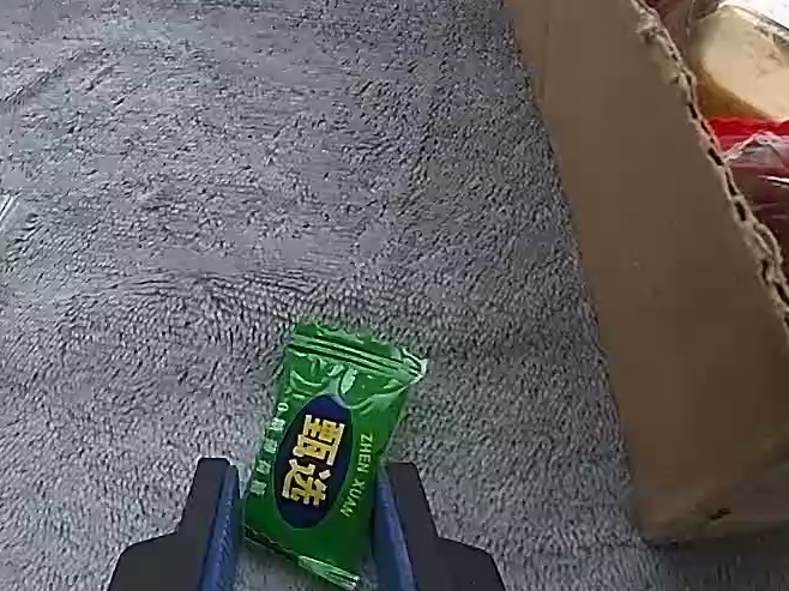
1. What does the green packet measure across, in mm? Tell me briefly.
I'd put it at 20mm.
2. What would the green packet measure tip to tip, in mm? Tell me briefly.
Looks like 41mm.
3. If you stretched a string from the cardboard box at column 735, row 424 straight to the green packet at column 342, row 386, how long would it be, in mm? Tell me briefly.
Looks like 65mm.
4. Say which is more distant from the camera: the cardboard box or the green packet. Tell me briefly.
The green packet is further away.
